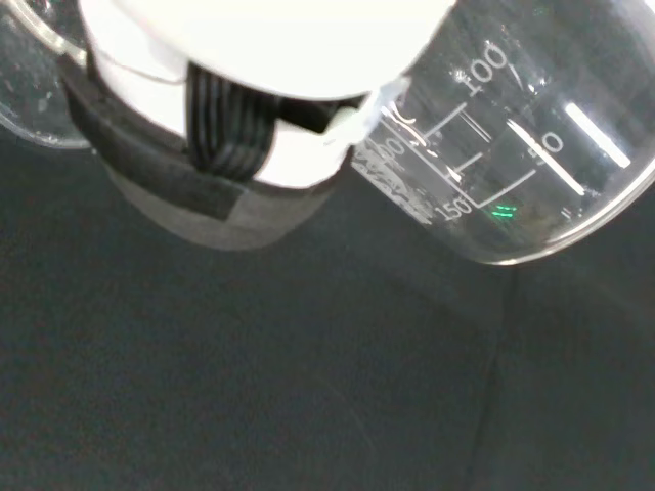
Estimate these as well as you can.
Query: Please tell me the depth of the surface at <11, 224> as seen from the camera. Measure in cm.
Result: 22.1 centimetres
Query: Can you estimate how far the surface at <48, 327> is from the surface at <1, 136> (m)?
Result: 0.069 metres
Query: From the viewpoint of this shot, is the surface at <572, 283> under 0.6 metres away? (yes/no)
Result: yes
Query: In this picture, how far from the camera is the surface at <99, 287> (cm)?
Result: 23.6 centimetres
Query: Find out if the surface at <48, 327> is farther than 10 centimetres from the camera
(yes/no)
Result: yes
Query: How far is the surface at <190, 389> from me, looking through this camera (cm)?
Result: 25.3 centimetres
